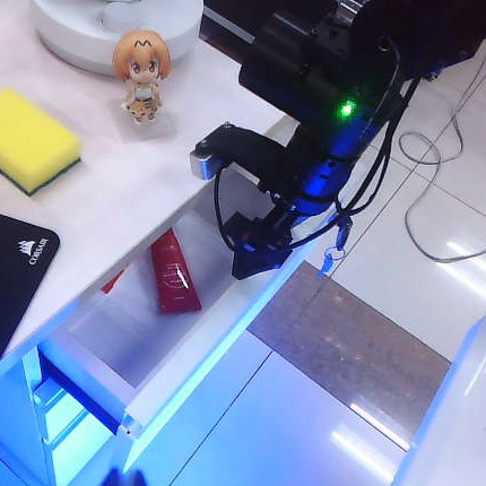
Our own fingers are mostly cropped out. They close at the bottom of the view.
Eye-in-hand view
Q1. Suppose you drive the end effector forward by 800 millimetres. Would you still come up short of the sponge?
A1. No

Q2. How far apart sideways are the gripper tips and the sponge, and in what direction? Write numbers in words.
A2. Left: one hundred thirty-two millimetres

